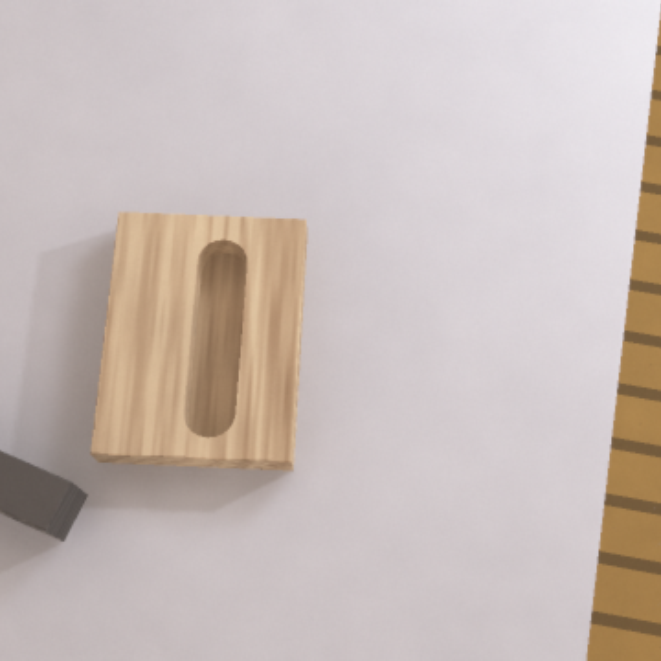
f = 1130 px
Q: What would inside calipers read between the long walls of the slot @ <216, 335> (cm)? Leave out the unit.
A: 2.2
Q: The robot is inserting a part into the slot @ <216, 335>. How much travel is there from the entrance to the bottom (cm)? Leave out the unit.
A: 1.6
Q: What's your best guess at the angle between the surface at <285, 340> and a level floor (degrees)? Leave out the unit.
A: 0
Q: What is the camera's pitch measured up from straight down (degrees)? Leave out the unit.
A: 18
